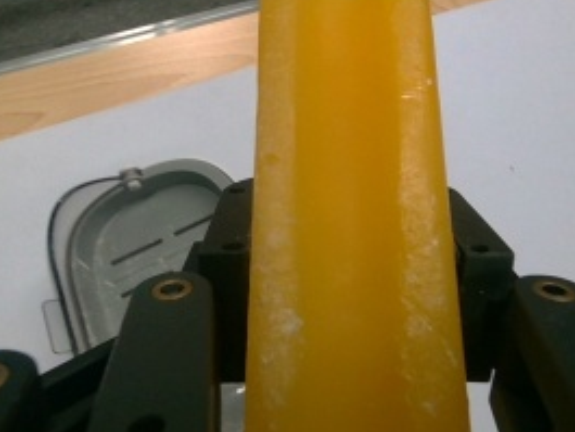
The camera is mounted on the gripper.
* **the block at (350, 250) distance from viewpoint (centimetres):** 7
